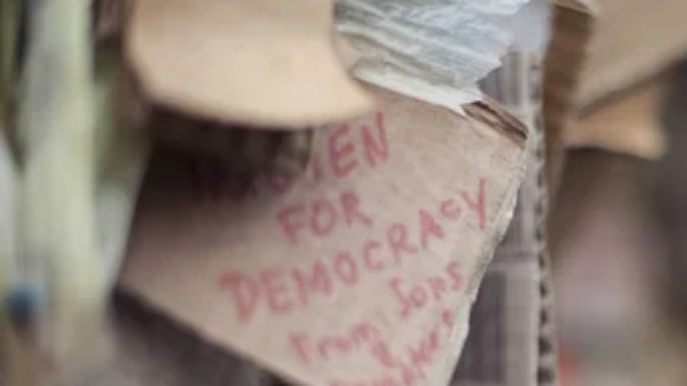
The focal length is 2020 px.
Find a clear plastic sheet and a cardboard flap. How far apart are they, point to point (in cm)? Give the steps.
Clear plastic sheet: at (430, 11), depth ≈ 55.4 cm
Cardboard flap: at (338, 252), depth ≈ 52.2 cm
Gap across the image ≈ 7.0 cm
Depth gap = 55.4 − 52.2 = 3.2 cm
Straight-line distance = √(gap across the image² + depth gap²) = √(7.0² + 3.2²) = 7.7 cm
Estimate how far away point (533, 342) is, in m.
0.607
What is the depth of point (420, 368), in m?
0.527
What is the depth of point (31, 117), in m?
0.491
